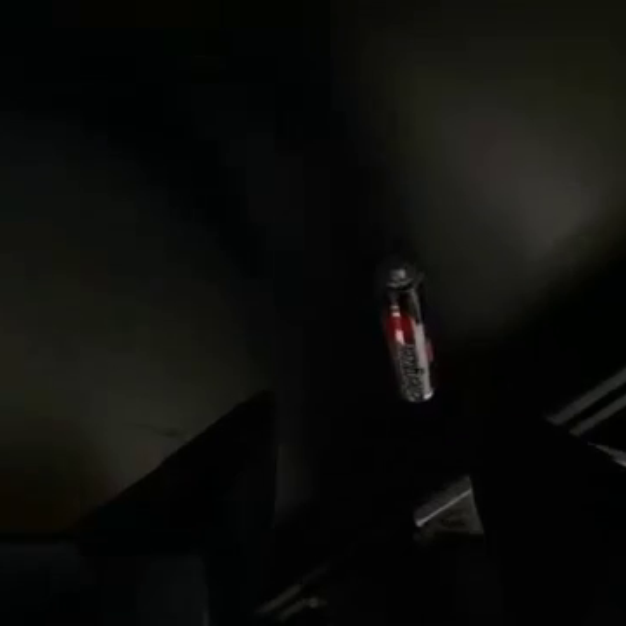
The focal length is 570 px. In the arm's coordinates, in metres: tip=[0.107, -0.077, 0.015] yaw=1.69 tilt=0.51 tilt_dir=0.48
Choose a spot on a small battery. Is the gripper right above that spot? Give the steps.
Small battery: pixel (404, 324)
Spot straight below the gripper: (332, 309)
Gap right in the picture ≈ 0.015 m
Gap up in the picture ≈ -0.002 m
Picture right, in the arm's axes = (cos(yaw), sin(yaw)) = (cos(1.69), sin(1.69)) = (-0.119, 0.993)
Picture up, in the arm's axes = (-sin(yaw), cos(yaw)) = (-0.993, -0.119)
Move = gap right × picture right + gap up × picture up = 0.015 × (-0.119, 0.993) + (-0.002) × (-0.993, -0.119) = (0.000, 0.015) m
Goal = tip + move = (0.107, -0.077) + (0.000, 0.015) = (0.107, -0.062) m
Distance to move = √(0.000² + 0.015²) = 0.015 m
Lined up (within 0.02 m)? 0.015 < 0.02, so yes
